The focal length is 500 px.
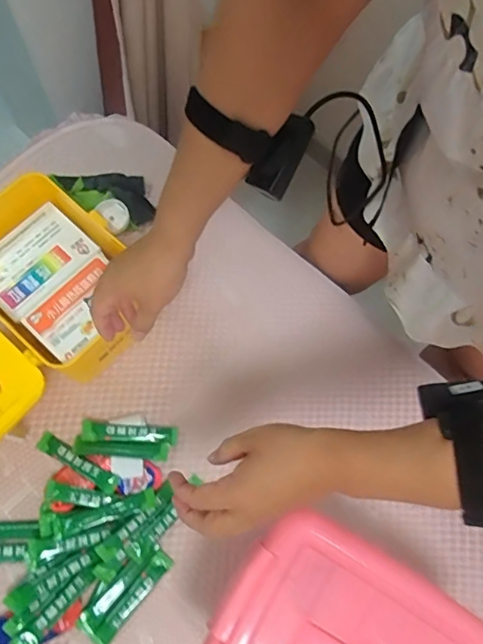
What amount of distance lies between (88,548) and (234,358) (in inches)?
11.69

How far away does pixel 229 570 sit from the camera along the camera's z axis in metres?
0.623

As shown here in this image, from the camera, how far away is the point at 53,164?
76.3 centimetres

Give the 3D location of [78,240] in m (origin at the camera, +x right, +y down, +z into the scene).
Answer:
(-0.211, -0.106, 0.653)

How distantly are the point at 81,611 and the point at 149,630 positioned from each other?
8.1 centimetres

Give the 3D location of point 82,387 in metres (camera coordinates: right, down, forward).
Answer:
(-0.211, 0.088, 0.670)

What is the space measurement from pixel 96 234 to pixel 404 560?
0.587 metres

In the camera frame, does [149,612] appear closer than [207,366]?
Yes

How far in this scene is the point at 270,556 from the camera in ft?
1.537

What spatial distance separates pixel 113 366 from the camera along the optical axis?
26.96 inches

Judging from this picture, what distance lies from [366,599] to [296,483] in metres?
0.183

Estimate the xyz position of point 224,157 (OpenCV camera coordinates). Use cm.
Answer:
(-1.3, -13.0, 39.8)

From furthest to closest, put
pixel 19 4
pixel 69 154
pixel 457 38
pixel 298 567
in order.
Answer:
pixel 19 4 → pixel 69 154 → pixel 298 567 → pixel 457 38

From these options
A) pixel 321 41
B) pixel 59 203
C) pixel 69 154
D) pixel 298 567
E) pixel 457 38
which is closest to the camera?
pixel 457 38

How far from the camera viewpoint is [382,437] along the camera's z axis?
0.364m

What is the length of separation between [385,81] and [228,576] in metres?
0.601

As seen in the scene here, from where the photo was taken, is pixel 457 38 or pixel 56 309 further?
pixel 56 309

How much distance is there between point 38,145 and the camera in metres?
0.782

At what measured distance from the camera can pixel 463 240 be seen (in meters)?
0.429

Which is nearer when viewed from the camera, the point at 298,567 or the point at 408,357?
the point at 298,567

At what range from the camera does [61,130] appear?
31.66 inches

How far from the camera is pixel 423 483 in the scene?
342 mm

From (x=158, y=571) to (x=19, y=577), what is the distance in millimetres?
161
